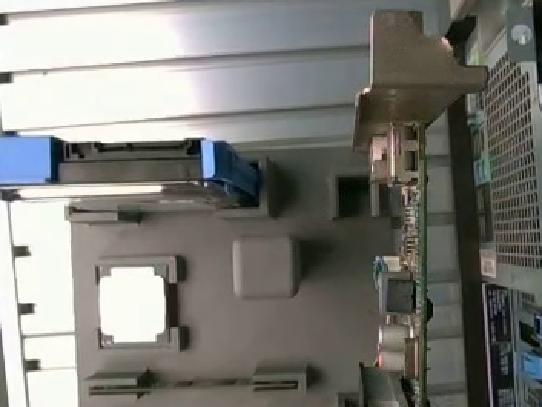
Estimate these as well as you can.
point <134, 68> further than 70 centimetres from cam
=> No.
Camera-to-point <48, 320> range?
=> About 44.1 centimetres.
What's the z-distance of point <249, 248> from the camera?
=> About 27.8 centimetres.
